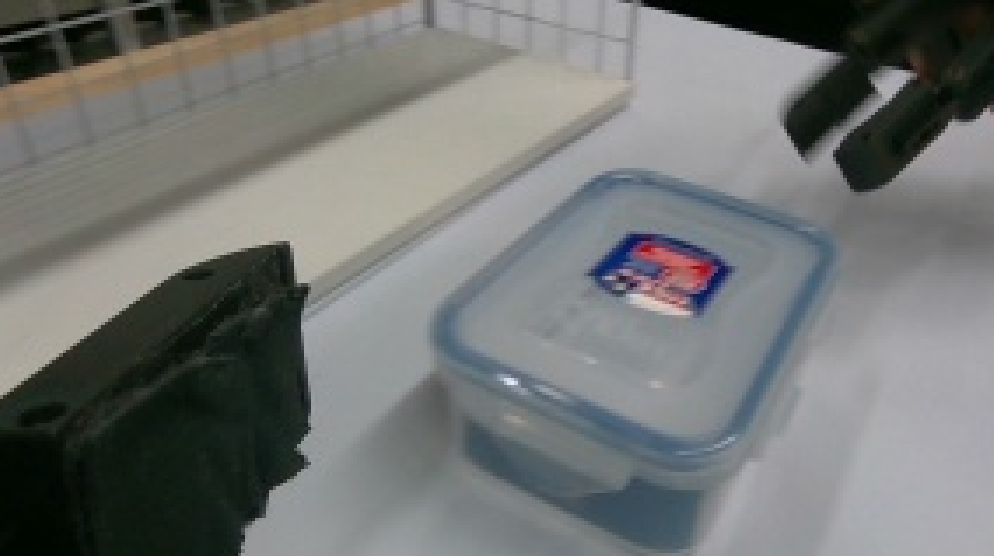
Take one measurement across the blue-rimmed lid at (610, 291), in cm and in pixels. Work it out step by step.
Physical size ≈ 9.1 cm
Opposite edges: (513, 248), (785, 369)
Size in the image = √((785 - 513)² + (369 - 248)²) = 298 px
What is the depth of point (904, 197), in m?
0.391
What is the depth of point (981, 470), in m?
0.243
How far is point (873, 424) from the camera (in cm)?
25.7
